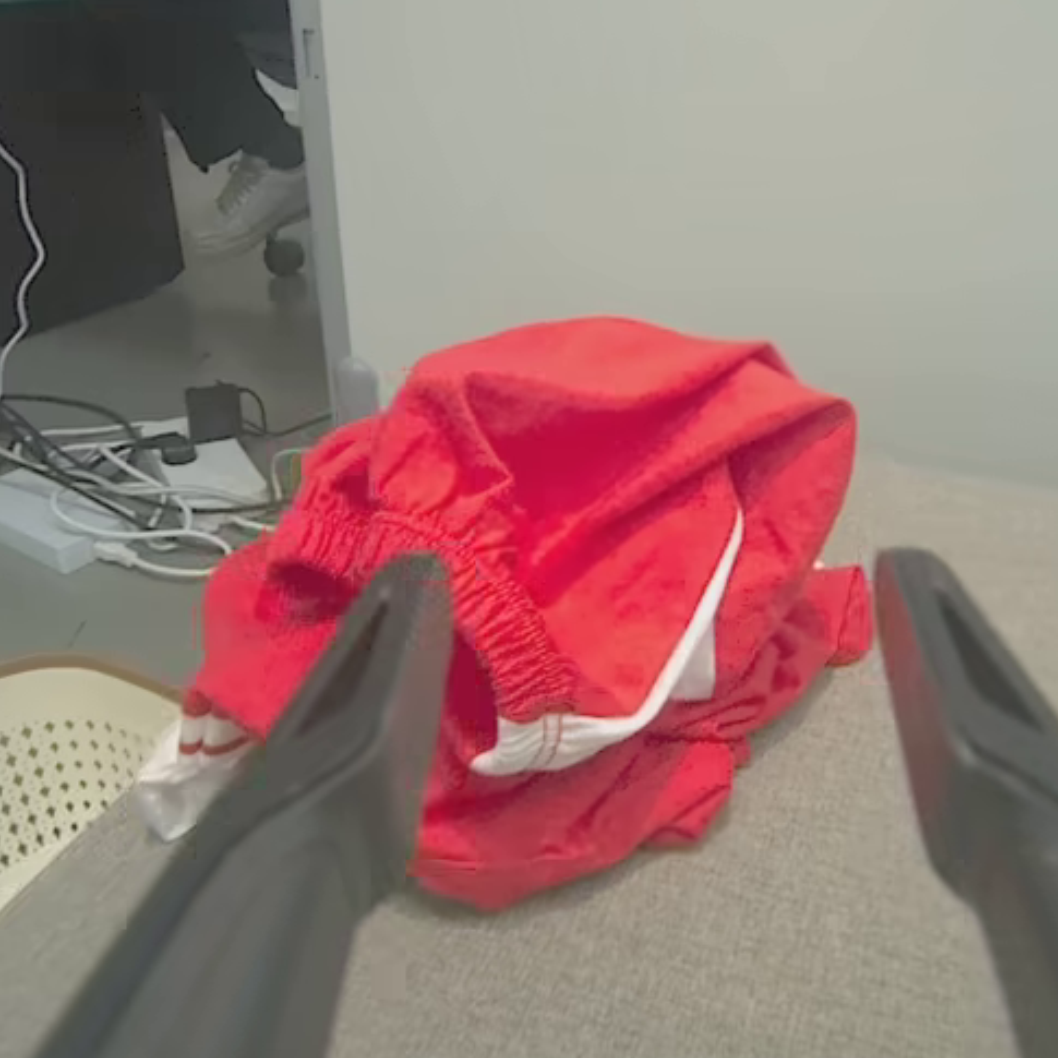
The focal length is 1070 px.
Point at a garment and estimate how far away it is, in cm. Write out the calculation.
Location: (603, 454)
Edge pixels: (355, 423), (744, 741)
Size in the image = sqrt((744 - 355)^2 + (741 - 423)^2) = 502 px
Real size ≈ 13.6 cm
Depth = focal length * real size / size in the image = 1070 * 13.6 / 502 = 29.0 cm
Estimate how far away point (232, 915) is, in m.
0.07
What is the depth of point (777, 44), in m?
0.71
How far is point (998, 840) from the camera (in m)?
0.08
